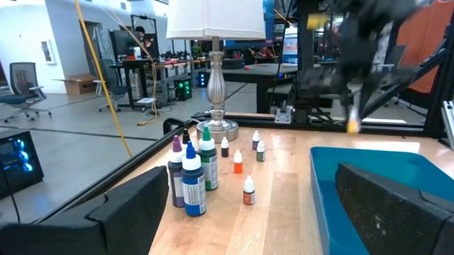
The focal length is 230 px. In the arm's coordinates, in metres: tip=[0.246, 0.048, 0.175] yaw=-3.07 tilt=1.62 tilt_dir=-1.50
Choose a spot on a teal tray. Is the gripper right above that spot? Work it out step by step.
Teal tray: at (386, 163)
Where the gripper would land: below the image
Offset right in the image ~ 0.262 m
Offset up in the image ~ 0.264 m
Image right, in the arm's axes = (cos(yaw), sin(yaw)) = (cos(-3.07), sin(-3.07)) = (-0.997, -0.072)
Image up, in the arm's axes = (-sin(yaw), cos(yaw)) = (0.072, -0.997)
Move = offset right * image right + offset up * image up = 0.262 * (-0.997, -0.072) + 0.264 * (0.072, -0.997) = (-0.242, -0.282) m
Target = tip + move = (0.246, 0.048) + (-0.242, -0.282) = (0.004, -0.234) m
Distance to move = sqrt((-0.242)**2 + (-0.282)**2) = 0.372 m
Lined up (within 0.02 m)? 0.372 >= 0.02, so no
